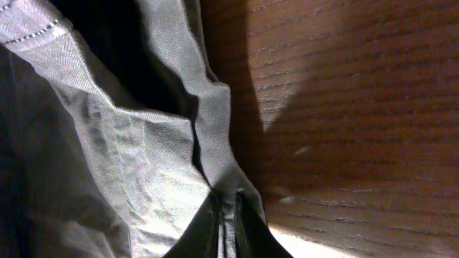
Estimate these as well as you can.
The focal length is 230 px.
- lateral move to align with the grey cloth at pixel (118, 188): 6.5 centimeters to the left
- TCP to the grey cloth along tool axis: 3.8 centimeters
